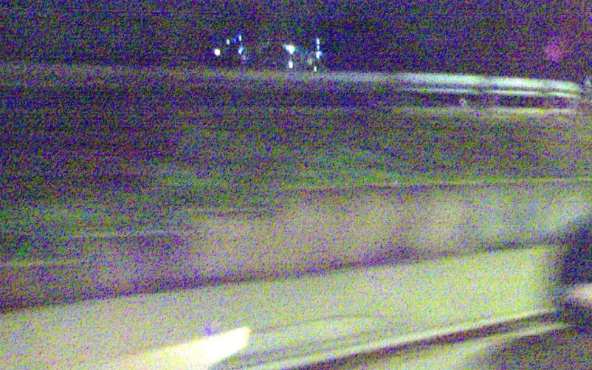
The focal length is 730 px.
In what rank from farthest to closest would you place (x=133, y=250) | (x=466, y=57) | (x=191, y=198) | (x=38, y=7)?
(x=466, y=57) > (x=38, y=7) > (x=191, y=198) > (x=133, y=250)

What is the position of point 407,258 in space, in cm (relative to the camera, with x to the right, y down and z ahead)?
(136, 85, 884)

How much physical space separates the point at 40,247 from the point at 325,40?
238 feet

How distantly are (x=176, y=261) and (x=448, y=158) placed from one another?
14.5ft

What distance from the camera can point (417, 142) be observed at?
1051 centimetres

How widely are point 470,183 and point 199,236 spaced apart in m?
3.76

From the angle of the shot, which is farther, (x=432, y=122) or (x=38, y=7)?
(x=38, y=7)

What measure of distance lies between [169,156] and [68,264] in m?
2.38

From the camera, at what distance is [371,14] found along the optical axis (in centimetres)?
7596

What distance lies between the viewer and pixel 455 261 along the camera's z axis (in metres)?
8.65

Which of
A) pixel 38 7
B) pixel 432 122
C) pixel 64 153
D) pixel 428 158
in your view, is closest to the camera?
pixel 64 153

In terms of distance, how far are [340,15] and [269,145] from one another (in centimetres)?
6630

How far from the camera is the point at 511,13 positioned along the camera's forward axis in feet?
217

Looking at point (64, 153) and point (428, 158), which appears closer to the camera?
point (64, 153)

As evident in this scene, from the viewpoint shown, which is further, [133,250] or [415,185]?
[415,185]

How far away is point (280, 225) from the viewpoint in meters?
7.95

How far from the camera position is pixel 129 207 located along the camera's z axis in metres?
7.75

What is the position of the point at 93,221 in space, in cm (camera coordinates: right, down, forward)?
(-185, 32, 735)

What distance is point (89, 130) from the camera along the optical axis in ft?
31.2

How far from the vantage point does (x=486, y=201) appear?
953 cm

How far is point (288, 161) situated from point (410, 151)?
1975 mm

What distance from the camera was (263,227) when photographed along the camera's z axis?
7834 mm

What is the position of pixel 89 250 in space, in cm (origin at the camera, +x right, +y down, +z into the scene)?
(-177, 55, 696)
